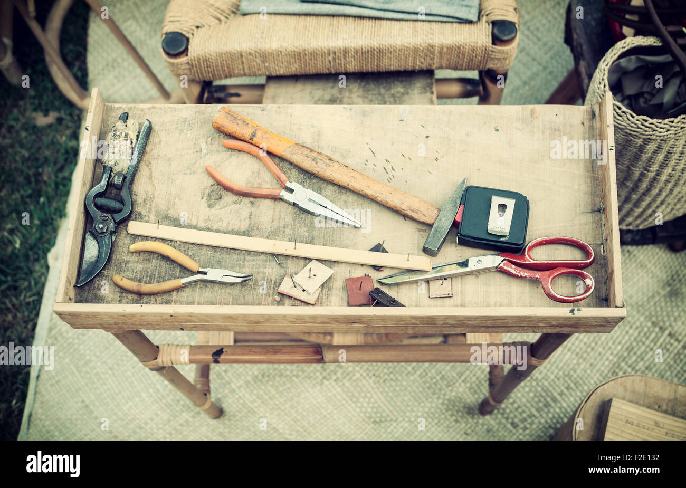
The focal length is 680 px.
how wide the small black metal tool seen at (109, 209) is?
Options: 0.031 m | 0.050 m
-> 0.050 m
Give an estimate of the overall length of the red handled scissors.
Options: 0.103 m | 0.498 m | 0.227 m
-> 0.227 m
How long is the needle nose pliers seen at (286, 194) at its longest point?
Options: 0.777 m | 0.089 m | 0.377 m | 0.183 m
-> 0.183 m
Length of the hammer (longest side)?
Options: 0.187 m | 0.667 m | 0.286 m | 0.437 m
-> 0.286 m
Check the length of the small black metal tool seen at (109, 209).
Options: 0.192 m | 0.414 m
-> 0.192 m
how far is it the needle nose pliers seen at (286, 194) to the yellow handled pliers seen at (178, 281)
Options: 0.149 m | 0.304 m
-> 0.149 m
